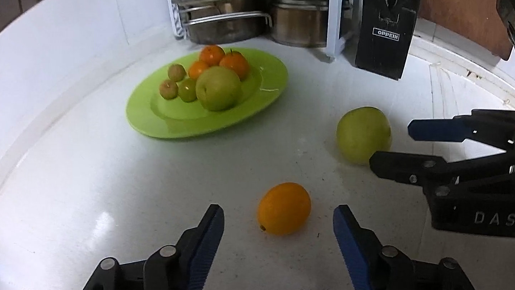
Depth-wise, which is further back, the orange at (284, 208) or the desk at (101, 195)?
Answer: The desk.
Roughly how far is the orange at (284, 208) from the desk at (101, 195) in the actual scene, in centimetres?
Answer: 18.5 centimetres.
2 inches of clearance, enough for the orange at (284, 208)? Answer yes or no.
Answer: Yes.
